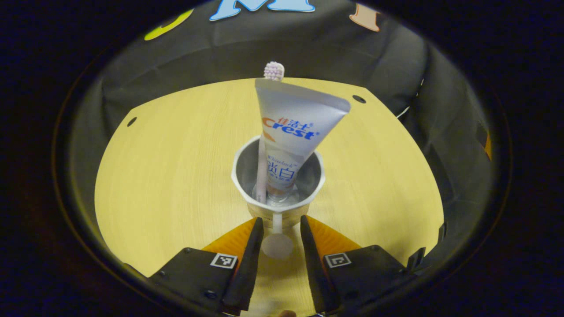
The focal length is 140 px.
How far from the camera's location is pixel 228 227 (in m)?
0.203

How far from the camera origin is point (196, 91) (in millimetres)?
385

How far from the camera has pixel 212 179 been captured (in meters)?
0.248

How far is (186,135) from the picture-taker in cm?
28.9

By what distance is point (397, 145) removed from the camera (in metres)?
0.318

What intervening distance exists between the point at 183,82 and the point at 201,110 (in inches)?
8.83

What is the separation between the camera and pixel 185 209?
21.3 centimetres

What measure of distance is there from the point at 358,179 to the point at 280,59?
0.466 meters

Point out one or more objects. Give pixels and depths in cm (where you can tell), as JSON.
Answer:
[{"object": "white plastic cup", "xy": [277, 207]}, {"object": "pale pink toothbrush", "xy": [274, 70]}, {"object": "pale yellow wood-grain table", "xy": [167, 176], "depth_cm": 24.1}]

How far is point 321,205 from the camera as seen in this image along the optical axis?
230mm

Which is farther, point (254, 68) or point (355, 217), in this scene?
point (254, 68)

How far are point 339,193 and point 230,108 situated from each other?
1.156 feet

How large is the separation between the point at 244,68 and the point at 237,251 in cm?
53.3

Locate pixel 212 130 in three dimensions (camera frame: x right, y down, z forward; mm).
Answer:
(-167, -88, 302)

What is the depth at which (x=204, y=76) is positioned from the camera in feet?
1.174

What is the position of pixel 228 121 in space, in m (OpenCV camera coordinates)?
(-0.131, -0.113, 0.316)

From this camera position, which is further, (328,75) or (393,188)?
(328,75)
